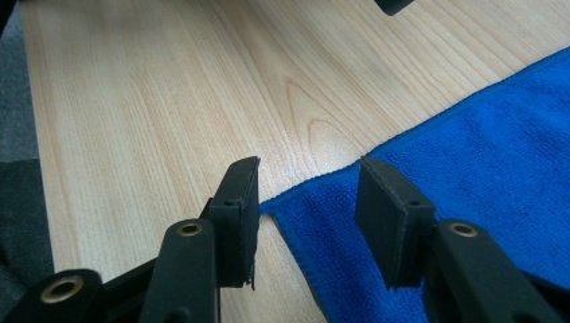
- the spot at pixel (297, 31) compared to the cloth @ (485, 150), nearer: the cloth @ (485, 150)
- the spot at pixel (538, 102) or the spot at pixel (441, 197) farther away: the spot at pixel (538, 102)
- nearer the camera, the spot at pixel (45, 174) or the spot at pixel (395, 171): the spot at pixel (395, 171)
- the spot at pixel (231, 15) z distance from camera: 18.9 cm
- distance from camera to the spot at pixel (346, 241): 12.3 cm
